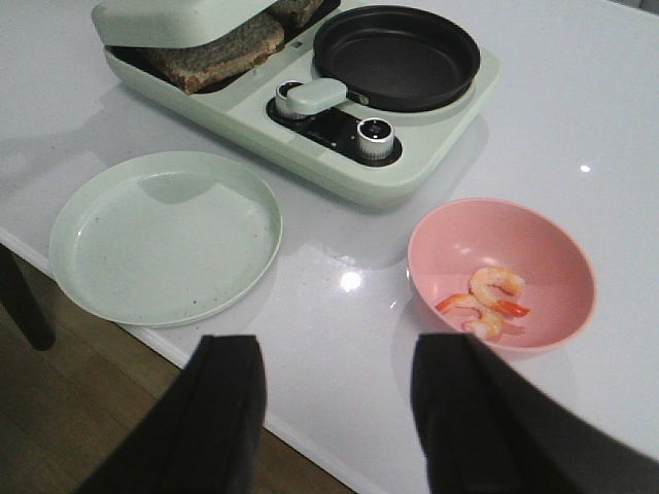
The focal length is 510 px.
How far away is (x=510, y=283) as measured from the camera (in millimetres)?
409

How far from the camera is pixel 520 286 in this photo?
0.41 meters

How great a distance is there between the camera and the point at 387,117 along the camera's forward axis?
1.533 ft

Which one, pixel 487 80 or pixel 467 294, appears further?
pixel 487 80

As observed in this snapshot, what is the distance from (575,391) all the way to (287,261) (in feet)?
0.79

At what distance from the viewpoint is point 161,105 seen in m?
0.56

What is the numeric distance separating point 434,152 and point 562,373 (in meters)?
0.20

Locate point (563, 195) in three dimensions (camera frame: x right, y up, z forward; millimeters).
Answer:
(235, 40, 505)

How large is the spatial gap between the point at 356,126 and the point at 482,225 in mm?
141

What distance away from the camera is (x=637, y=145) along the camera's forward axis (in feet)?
1.84

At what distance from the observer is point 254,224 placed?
450mm

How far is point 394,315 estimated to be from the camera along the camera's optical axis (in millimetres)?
409

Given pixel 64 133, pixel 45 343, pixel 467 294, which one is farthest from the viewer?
pixel 45 343

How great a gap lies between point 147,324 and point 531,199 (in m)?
0.37

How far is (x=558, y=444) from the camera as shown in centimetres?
7.2

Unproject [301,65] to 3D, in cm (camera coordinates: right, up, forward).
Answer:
(-2.6, 17.2, 51.5)

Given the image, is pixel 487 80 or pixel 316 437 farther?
pixel 487 80

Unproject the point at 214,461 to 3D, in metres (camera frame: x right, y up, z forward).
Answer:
(-0.017, -0.035, 0.080)

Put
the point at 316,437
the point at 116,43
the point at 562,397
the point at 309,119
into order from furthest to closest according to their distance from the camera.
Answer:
the point at 116,43 > the point at 309,119 > the point at 562,397 > the point at 316,437

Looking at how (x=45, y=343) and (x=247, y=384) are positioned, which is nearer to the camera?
(x=247, y=384)

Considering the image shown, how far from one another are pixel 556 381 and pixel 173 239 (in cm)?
32.5

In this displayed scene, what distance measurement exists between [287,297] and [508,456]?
0.34 m

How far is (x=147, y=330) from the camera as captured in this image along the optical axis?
38.7 centimetres
